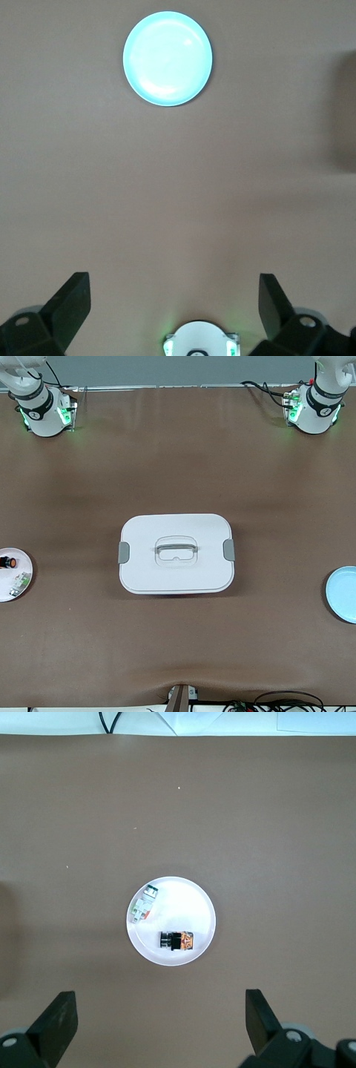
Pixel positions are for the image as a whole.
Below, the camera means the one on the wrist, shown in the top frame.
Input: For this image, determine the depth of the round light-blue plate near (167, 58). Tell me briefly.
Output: Estimated at 23.9 in.
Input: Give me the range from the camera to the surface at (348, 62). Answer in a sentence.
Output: The depth is 22.6 in.
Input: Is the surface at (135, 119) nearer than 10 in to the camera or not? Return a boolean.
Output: False
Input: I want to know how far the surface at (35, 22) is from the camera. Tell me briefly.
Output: About 24.7 in from the camera.
